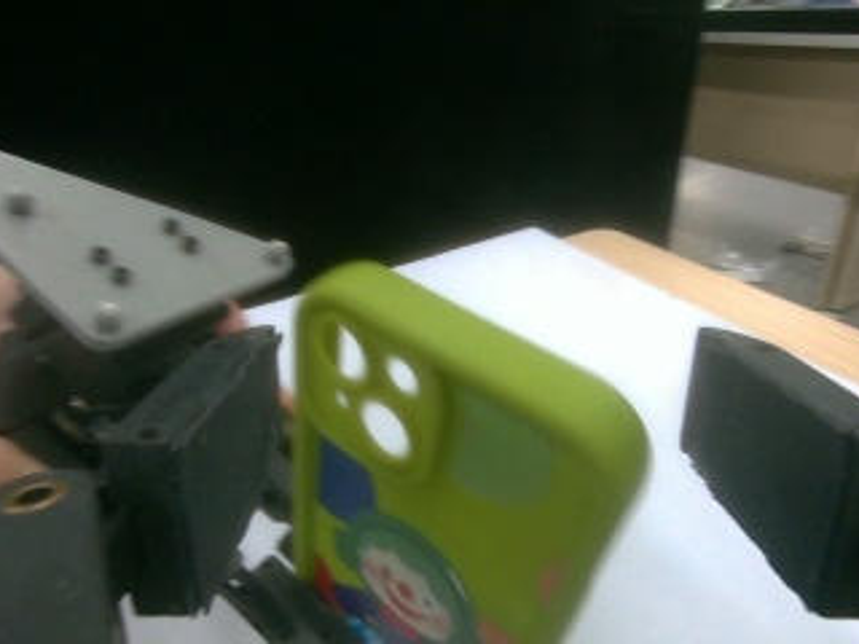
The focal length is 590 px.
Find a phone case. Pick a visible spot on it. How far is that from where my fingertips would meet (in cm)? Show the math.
Where the fingertips would meet: at (478, 356), depth: about 11.2 cm
Phone case: at (468, 446), depth: about 10.8 cm
Forward = object depth - fingertip depth = 10.8 - 11.2 = -0.4 cm
Right of the fingertips: about -0.2 cm
Down from the fingertips: about 1.6 cm
Total distance = sqrt(forward^2 + right^2 + down^2) = sqrt((-0.4)^2 + (-0.2)^2 + 1.6^2) = 1.7 cm
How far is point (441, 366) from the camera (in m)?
0.102
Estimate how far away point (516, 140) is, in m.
1.301
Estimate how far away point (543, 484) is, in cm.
10.1
